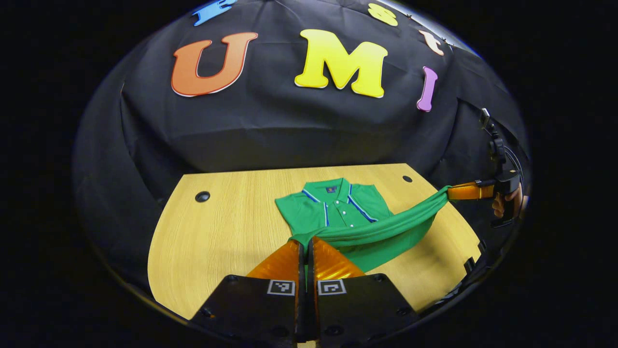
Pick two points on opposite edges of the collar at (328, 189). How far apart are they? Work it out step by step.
Actual size ~ 16.4 cm
Edge pixels: (302, 191), (351, 189)
Size in pixels = sqrt((351 - 302)**2 + (191 - 189)**2) = 49 px
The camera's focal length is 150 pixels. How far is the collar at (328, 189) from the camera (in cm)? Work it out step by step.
Depth = focal length * actual size / size in pixels = 150 * 16.4 / 49 = 50.2 cm
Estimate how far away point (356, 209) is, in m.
0.427
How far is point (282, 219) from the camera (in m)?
0.376
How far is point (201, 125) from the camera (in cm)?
40.4
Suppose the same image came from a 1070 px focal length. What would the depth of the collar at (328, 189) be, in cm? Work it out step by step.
Depth = focal length * actual size / size in pixels = 1070 * 16.4 / 49 = 358.1 cm
